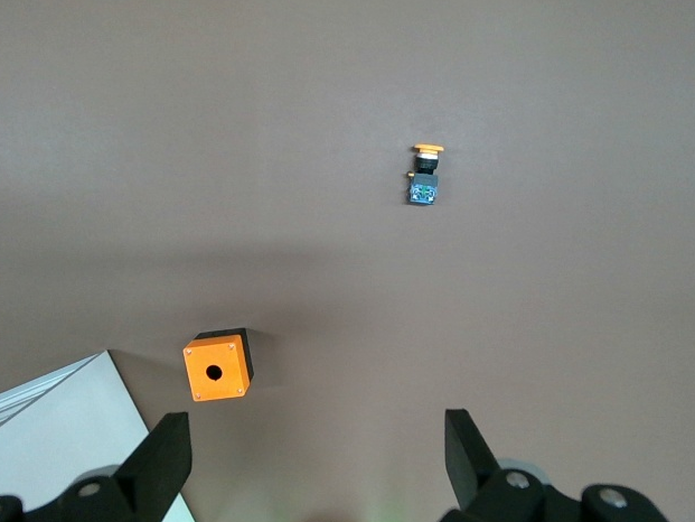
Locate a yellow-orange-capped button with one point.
x=424, y=175
